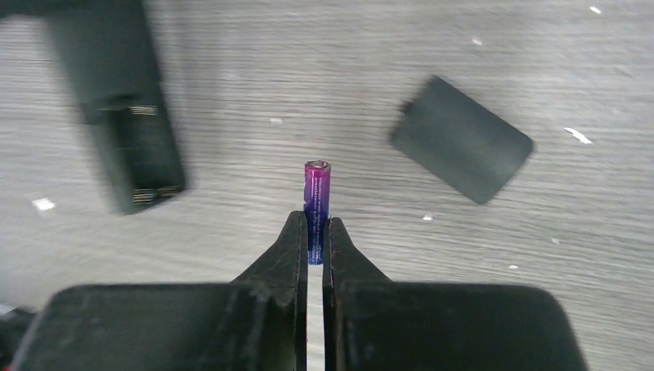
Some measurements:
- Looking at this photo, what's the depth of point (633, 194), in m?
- About 0.160 metres.
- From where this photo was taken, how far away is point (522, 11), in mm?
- Close to 152 millimetres.
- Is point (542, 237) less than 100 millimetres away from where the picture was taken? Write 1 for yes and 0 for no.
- 0
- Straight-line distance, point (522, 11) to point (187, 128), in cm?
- Straight line: 18.4 centimetres.
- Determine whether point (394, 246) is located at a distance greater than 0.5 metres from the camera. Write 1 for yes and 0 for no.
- 0
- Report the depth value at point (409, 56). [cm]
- Point (409, 56) sits about 17.0 centimetres away.
